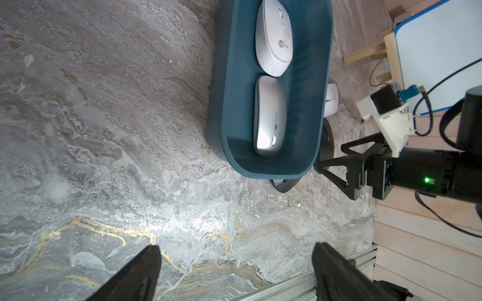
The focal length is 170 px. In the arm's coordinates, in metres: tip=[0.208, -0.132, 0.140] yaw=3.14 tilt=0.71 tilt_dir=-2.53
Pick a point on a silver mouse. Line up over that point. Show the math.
Silver mouse: at (270, 96)
Going straight down, the gripper lands at: (175, 192)
Offset right in the picture ≈ 0.124 m
Offset up in the picture ≈ 0.112 m
Picture right, in the arm's axes = (cos(yaw), sin(yaw)) = (cos(3.14), sin(3.14)) = (-1.000, 0.002)
Picture up, in the arm's axes = (-sin(yaw), cos(yaw)) = (-0.002, -1.000)
Move = offset right * picture right + offset up * picture up = 0.124 * (-1.000, 0.002) + 0.112 * (-0.002, -1.000) = (-0.124, -0.112) m
New position = tip + move = (0.208, -0.132) + (-0.124, -0.112) = (0.084, -0.244) m
Distance to move = sqrt((-0.124)^2 + (-0.112)^2) = 0.167 m
Lined up before the move (within 0.02 m)? 0.167 >= 0.02, so no
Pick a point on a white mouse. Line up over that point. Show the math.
White mouse: at (273, 24)
Going straight down, the gripper lands at: (175, 192)
Offset right in the picture ≈ 0.120 m
Offset up in the picture ≈ 0.196 m
Picture right, in the arm's axes = (cos(yaw), sin(yaw)) = (cos(3.14), sin(3.14)) = (-1.000, 0.002)
Picture up, in the arm's axes = (-sin(yaw), cos(yaw)) = (-0.002, -1.000)
Move = offset right * picture right + offset up * picture up = 0.120 * (-1.000, 0.002) + 0.196 * (-0.002, -1.000) = (-0.120, -0.196) m
New position = tip + move = (0.208, -0.132) + (-0.120, -0.196) = (0.088, -0.328) m
Distance to move = sqrt((-0.120)^2 + (-0.196)^2) = 0.230 m
Lined up before the move (within 0.02 m)? 0.230 >= 0.02, so no
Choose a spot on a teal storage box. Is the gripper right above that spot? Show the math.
Teal storage box: at (236, 69)
Going straight down, the gripper lands at: (175, 192)
Offset right in the picture ≈ 0.083 m
Offset up in the picture ≈ 0.145 m
Picture right, in the arm's axes = (cos(yaw), sin(yaw)) = (cos(3.14), sin(3.14)) = (-1.000, 0.002)
Picture up, in the arm's axes = (-sin(yaw), cos(yaw)) = (-0.002, -1.000)
Move = offset right * picture right + offset up * picture up = 0.083 * (-1.000, 0.002) + 0.145 * (-0.002, -1.000) = (-0.083, -0.145) m
New position = tip + move = (0.208, -0.132) + (-0.083, -0.145) = (0.125, -0.277) m
Distance to move = sqrt((-0.083)^2 + (-0.145)^2) = 0.167 m
Lined up (within 0.02 m)? 0.167 >= 0.02, so no
